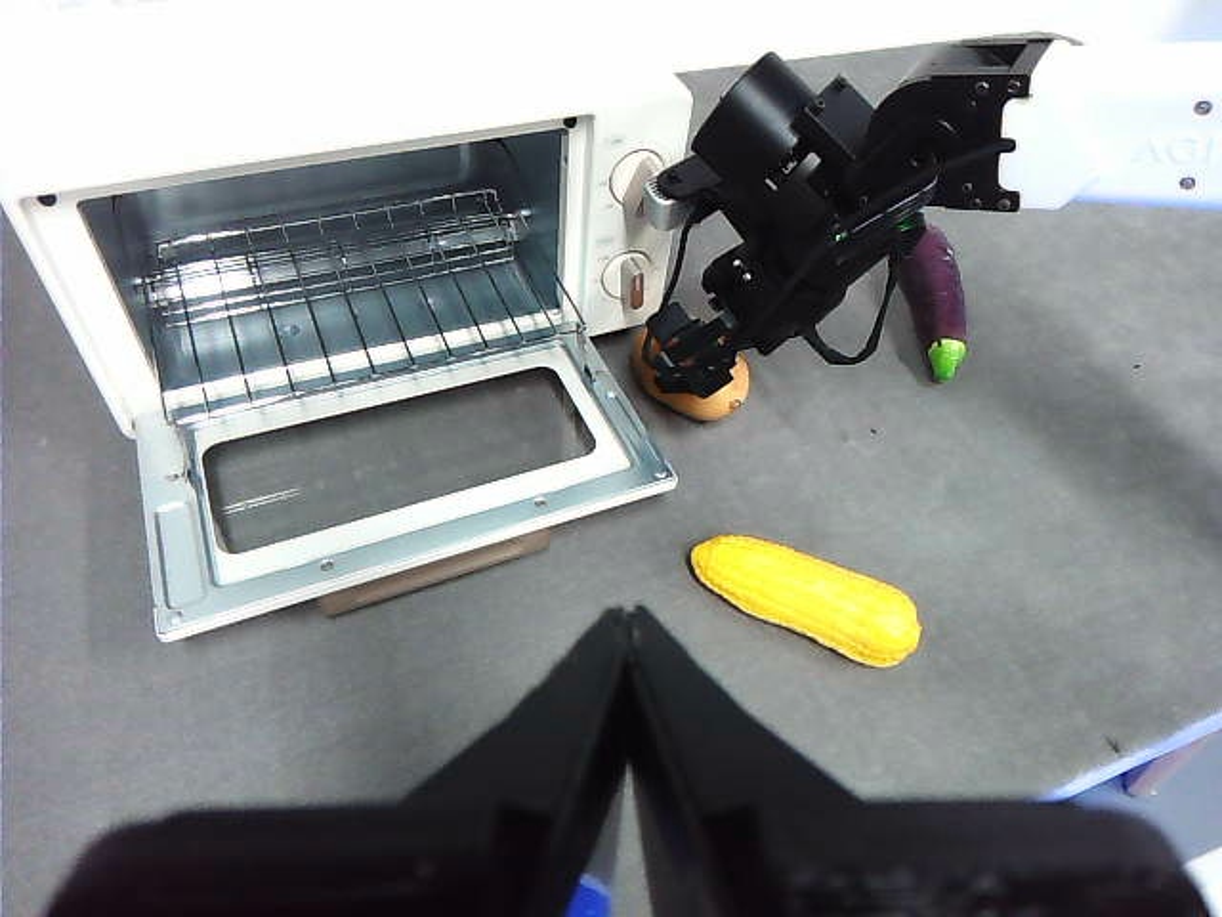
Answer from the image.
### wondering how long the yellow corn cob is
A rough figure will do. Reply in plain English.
It comes to about 13 centimetres.

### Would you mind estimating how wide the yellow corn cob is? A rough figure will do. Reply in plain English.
That'd be about 4 centimetres.

